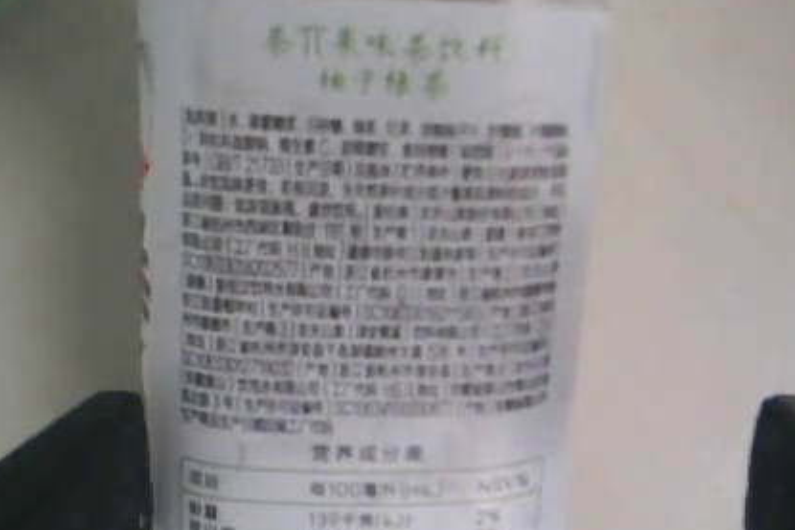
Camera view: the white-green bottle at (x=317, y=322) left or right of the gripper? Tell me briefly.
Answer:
Relative to the end effector, the white-green bottle at (x=317, y=322) falls on the left.
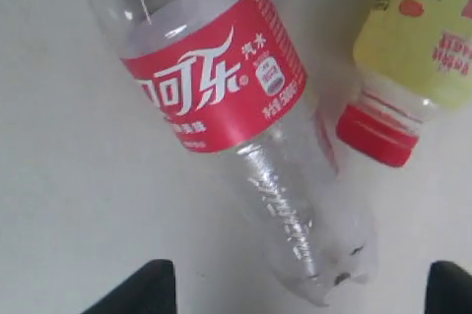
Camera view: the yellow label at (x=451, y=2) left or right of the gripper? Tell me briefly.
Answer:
Relative to the end effector, the yellow label at (x=451, y=2) falls on the right.
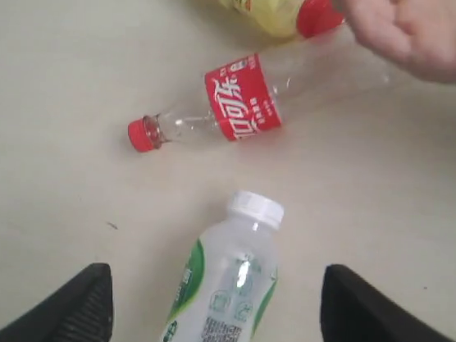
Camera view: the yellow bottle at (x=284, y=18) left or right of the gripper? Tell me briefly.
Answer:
Relative to the end effector, the yellow bottle at (x=284, y=18) falls on the right.
